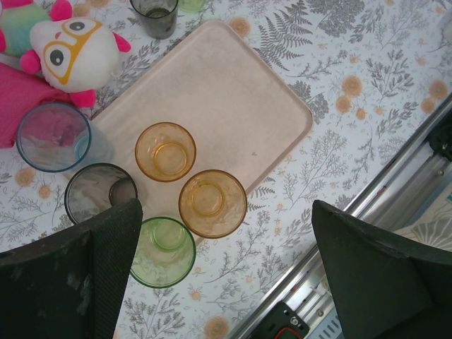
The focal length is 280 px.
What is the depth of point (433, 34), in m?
0.546
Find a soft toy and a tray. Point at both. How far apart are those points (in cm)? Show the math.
Soft toy: pixel (75, 51), depth ≈ 38.6 cm
Tray: pixel (212, 86), depth ≈ 48.6 cm
Offset in the image plane ≈ 19.0 cm
Depth offset = 48.6 - 38.6 = 10.0 cm
Distance = √(offset in the image plane² + depth offset²) = √(19.0² + 10.0²) = 21.5 cm
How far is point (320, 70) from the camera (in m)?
0.514
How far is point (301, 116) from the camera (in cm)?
49.9
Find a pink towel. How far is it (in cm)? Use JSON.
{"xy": [24, 91], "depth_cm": 39.2}
